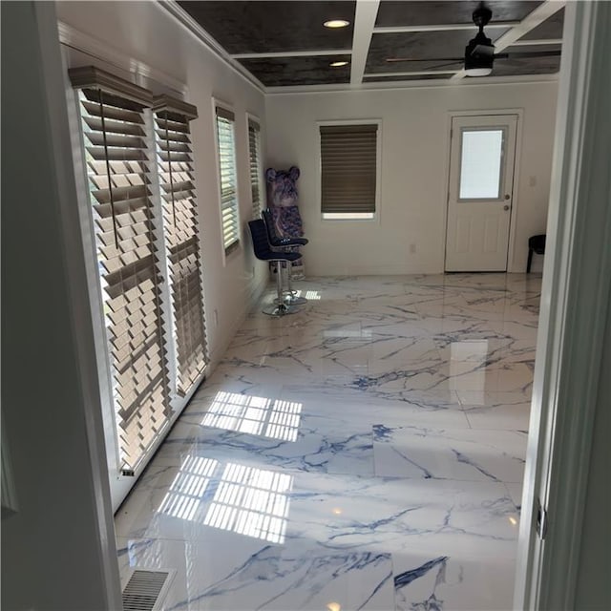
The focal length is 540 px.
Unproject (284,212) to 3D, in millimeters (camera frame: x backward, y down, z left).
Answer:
(-6637, -1150, 254)

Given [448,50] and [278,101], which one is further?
[278,101]

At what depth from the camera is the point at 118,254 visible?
2252 millimetres

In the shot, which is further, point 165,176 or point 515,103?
point 515,103

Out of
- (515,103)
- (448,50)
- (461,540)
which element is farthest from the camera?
(515,103)

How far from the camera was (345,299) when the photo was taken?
594cm

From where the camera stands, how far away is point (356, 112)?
662 cm

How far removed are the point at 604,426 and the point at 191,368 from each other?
2805 mm

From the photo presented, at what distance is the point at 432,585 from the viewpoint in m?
1.91

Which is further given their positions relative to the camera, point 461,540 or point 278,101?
point 278,101

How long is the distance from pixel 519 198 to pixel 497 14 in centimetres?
350

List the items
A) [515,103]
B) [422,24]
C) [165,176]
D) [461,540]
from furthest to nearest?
[515,103], [422,24], [165,176], [461,540]

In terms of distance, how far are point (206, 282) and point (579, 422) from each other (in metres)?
3.18

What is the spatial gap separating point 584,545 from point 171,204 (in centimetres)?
255

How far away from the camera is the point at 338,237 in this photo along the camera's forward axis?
7.02m

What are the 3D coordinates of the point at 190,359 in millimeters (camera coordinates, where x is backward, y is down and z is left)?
(-3357, 337, 719)

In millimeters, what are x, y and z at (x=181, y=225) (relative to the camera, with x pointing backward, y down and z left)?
(-3137, -465, 722)

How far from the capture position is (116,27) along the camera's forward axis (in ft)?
7.65

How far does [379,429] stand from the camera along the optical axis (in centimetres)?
304

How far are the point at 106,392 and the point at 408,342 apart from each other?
286 cm

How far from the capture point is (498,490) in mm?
2451

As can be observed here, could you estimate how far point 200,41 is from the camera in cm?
367

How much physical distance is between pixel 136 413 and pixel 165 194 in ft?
3.86
